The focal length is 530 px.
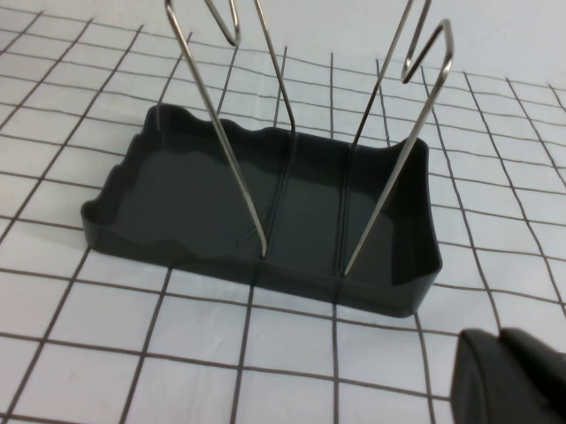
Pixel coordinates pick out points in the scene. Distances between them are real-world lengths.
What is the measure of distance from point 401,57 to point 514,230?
9.88 inches

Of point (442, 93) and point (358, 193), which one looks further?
point (442, 93)

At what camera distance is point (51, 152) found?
0.375m

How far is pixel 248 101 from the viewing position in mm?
469

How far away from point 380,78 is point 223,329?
327 mm

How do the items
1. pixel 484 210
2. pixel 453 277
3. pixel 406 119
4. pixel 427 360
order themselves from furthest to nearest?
pixel 406 119 > pixel 484 210 > pixel 453 277 > pixel 427 360

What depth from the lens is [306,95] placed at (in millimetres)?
490

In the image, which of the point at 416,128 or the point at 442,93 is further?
the point at 442,93

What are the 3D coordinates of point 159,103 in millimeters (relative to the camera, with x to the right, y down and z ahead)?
(-100, -98, 441)

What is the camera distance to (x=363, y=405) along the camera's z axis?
273mm

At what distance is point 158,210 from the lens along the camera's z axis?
1.149ft

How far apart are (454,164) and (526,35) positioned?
0.673 feet

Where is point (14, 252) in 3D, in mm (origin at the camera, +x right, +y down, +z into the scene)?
(-151, 16, 307)

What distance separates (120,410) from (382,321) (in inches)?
5.93

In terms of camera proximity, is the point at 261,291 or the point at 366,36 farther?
the point at 366,36

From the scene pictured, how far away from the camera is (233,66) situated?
1.670 feet

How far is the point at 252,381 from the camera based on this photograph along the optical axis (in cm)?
27.3

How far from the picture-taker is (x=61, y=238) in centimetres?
31.9

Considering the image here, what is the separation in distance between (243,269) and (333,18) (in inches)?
13.15

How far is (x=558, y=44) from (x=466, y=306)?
36.5 centimetres

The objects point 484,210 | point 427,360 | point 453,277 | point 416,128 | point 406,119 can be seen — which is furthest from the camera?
point 406,119

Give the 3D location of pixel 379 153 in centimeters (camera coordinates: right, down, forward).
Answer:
(7.1, -5.1, 38.9)

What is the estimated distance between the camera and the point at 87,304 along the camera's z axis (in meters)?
0.291
